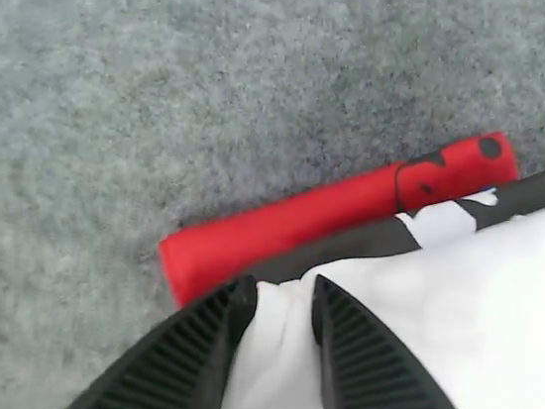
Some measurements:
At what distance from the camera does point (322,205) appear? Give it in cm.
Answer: 17.3 cm
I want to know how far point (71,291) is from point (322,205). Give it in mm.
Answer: 108 mm
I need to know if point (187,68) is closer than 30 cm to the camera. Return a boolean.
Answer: True
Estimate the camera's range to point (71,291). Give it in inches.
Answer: 7.3 in
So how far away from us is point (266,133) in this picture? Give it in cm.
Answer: 19.0 cm
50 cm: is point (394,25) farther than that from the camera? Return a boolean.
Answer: False
